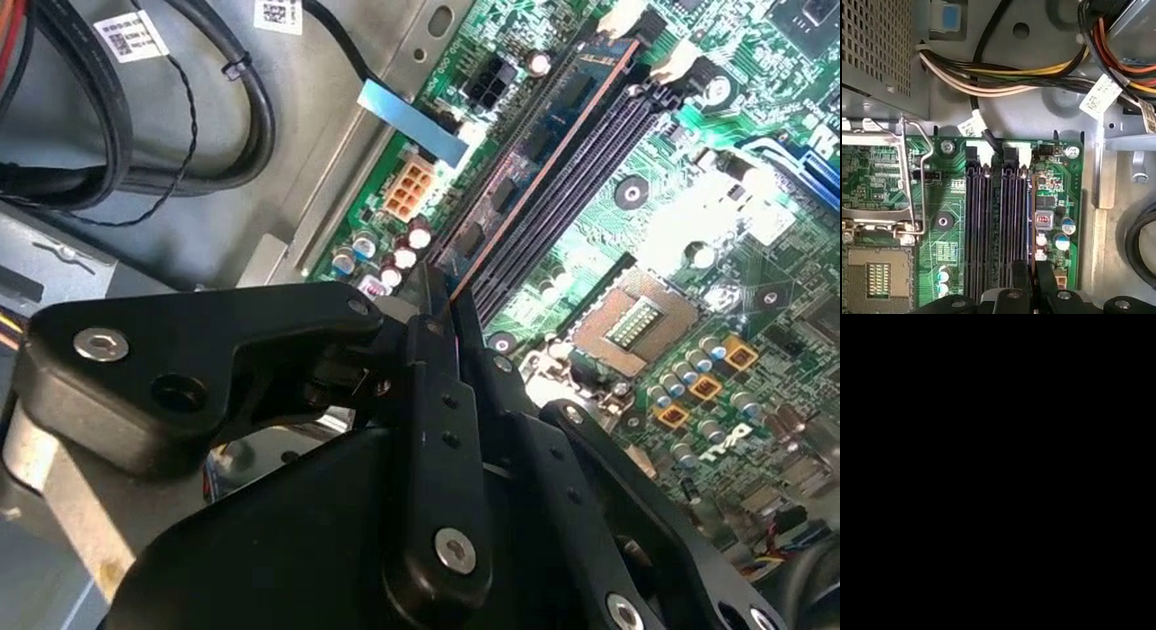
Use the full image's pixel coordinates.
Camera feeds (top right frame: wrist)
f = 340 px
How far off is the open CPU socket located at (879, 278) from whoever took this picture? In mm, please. 202
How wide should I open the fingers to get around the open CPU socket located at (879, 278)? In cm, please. 4.1
